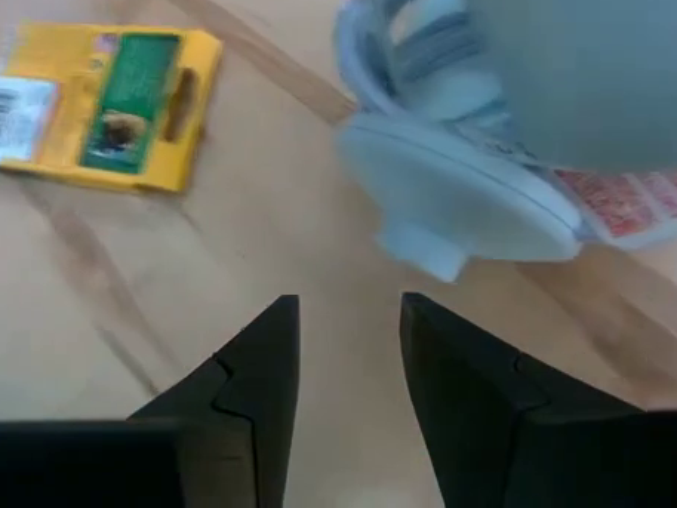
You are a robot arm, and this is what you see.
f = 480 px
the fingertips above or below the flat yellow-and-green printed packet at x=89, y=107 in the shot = below
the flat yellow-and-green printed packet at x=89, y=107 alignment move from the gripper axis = left 0.106m, up 0.036m
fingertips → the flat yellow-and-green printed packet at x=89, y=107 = 0.161m
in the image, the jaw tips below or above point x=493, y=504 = above
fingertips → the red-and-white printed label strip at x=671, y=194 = 0.070m
